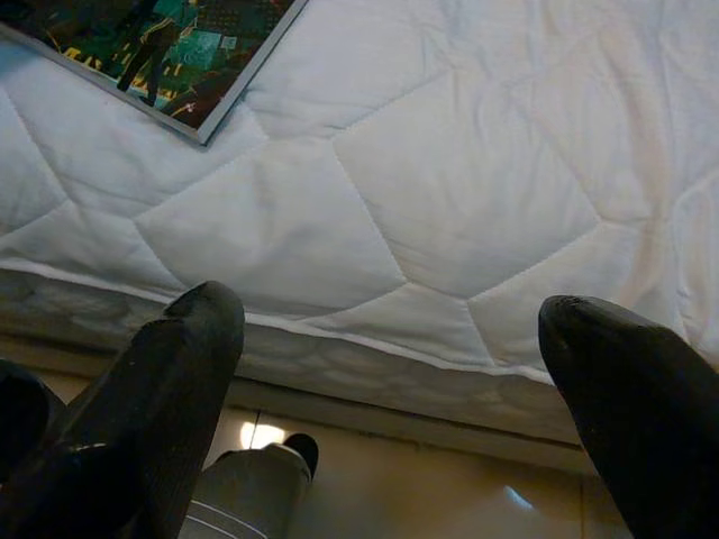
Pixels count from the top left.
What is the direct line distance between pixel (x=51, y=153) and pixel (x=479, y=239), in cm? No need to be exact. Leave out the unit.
23

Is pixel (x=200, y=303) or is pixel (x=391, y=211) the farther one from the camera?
pixel (x=391, y=211)

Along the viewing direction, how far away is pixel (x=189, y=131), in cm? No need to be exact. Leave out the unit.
23

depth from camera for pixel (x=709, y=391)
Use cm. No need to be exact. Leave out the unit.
6

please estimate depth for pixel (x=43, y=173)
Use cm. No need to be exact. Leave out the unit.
24

